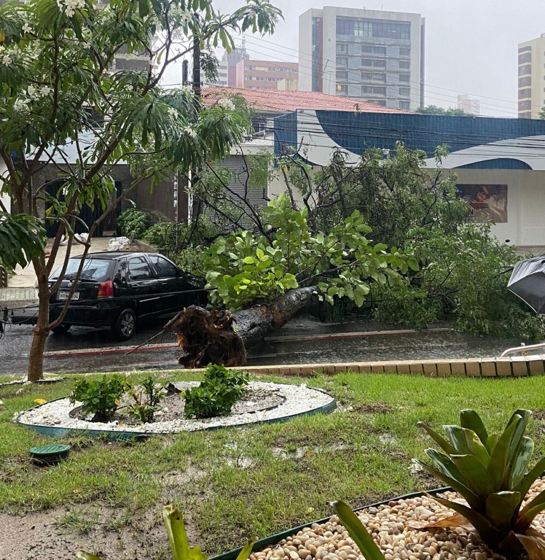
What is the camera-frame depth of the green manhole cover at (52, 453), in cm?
428.9
